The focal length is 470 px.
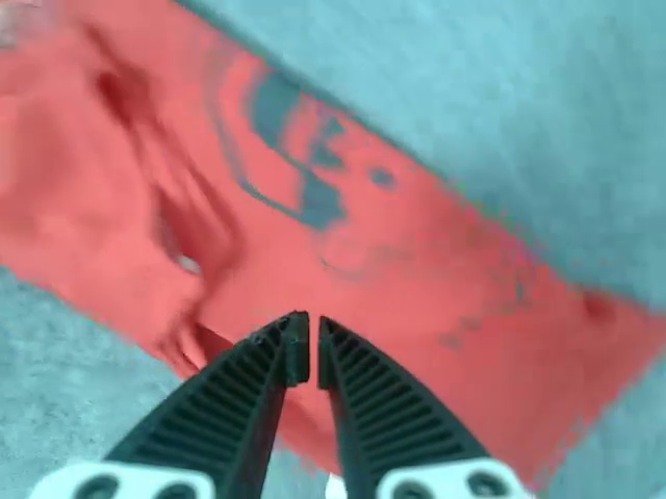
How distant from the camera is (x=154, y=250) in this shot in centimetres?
20.3

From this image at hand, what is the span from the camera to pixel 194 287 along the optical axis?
0.680 ft

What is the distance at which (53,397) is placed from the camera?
21.7cm

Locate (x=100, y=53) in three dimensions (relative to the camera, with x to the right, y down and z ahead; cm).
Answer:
(-9.5, -7.7, 18.4)

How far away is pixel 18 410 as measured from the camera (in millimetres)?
218

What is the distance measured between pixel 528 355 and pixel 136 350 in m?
0.182

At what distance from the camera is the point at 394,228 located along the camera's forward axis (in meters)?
0.206

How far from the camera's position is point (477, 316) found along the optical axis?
21.8cm

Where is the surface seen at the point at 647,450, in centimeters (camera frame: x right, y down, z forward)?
(15.6, 10.3, 24.0)

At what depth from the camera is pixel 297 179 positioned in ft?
0.654

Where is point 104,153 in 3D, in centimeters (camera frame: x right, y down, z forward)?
(-9.7, -4.0, 19.2)

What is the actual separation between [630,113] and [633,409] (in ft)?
0.469

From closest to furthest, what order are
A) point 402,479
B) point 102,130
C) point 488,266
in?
point 402,479
point 102,130
point 488,266

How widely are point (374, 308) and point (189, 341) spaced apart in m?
0.084

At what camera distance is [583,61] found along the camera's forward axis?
0.195 metres

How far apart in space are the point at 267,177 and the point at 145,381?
0.111 metres

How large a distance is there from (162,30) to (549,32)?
15.5 centimetres

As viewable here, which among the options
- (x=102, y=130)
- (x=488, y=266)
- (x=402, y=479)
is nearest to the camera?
(x=402, y=479)

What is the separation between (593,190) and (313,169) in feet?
0.405

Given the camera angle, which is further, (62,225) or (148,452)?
(62,225)

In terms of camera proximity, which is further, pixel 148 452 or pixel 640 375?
pixel 640 375

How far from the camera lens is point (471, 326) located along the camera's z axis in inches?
8.64
